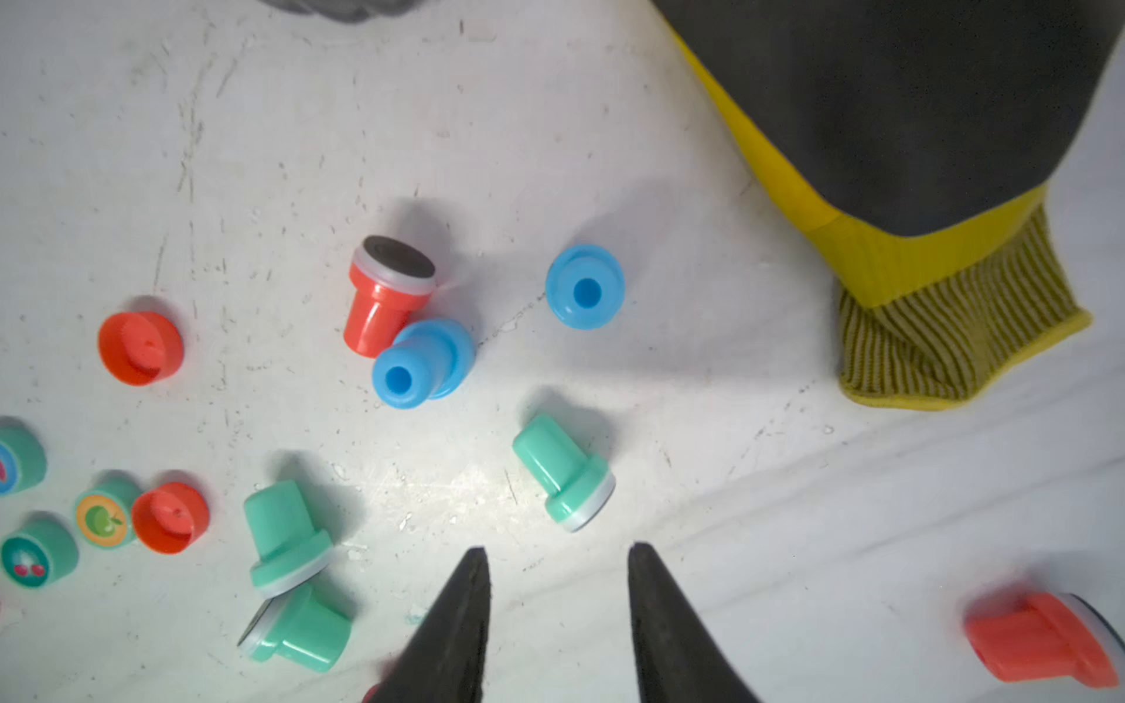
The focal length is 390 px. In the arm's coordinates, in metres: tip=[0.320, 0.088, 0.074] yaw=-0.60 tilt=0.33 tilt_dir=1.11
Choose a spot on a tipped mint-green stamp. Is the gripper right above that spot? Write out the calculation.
Tipped mint-green stamp: at (563, 472)
Spot straight below the gripper: (563, 488)
Offset right in the picture ≈ -0.001 m
Offset up in the picture ≈ 0.003 m
Picture right, in the arm's axes = (cos(yaw), sin(yaw)) = (cos(-0.60), sin(-0.60)) = (0.825, -0.565)
Picture up, in the arm's axes = (-sin(yaw), cos(yaw)) = (0.565, 0.825)
Move = offset right · picture right + offset up · picture up = -0.001 · (0.825, -0.565) + 0.003 · (0.565, 0.825) = (0.001, 0.003) m
Goal = tip + move = (0.320, 0.088) + (0.001, 0.003) = (0.321, 0.091) m
Length of the move = √(0.001² + 0.003²) = 0.003 m
Lined up (within 0.02 m)? 0.003 < 0.02, so yes
